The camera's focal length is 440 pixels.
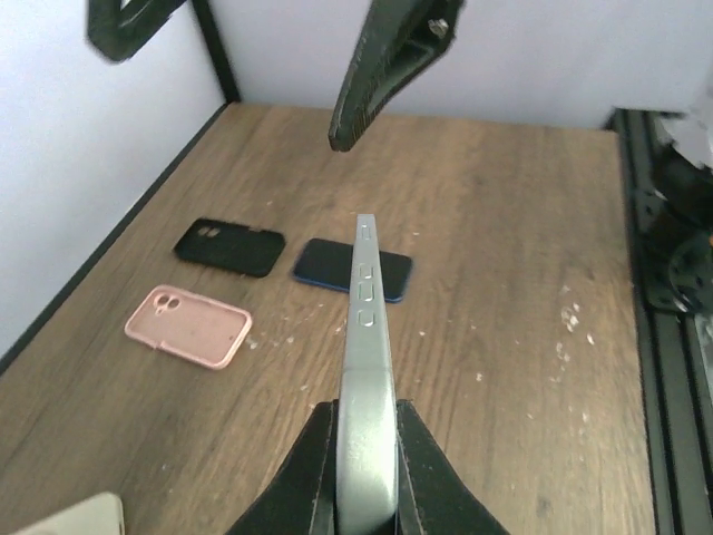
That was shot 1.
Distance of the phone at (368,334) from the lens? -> 93 millimetres
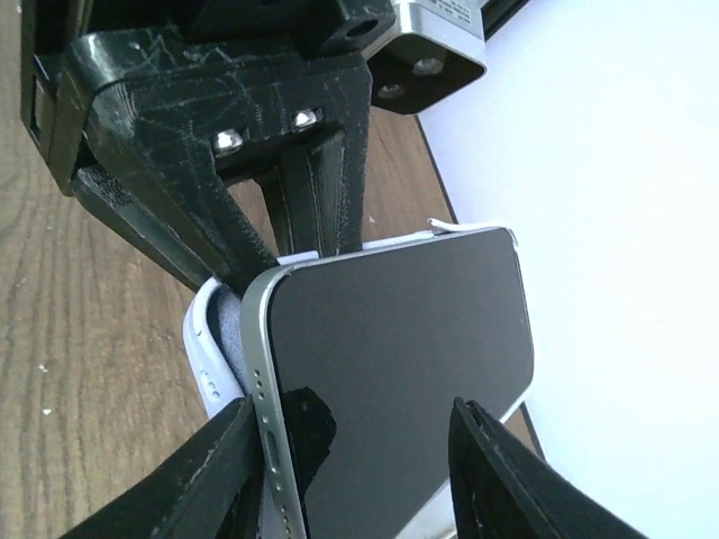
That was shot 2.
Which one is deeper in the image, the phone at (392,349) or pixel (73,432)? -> Pixel (73,432)
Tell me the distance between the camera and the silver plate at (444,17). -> 136 millimetres
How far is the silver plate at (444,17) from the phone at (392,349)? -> 104 millimetres
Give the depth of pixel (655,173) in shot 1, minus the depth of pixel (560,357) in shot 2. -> -86 millimetres
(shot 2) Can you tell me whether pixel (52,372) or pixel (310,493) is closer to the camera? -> Pixel (310,493)
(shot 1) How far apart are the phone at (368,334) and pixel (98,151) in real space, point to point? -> 703 millimetres
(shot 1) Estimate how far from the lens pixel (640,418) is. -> 413 millimetres
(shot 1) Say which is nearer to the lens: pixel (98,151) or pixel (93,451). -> Pixel (93,451)
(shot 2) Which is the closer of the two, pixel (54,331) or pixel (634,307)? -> Pixel (54,331)
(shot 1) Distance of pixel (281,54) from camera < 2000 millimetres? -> Yes
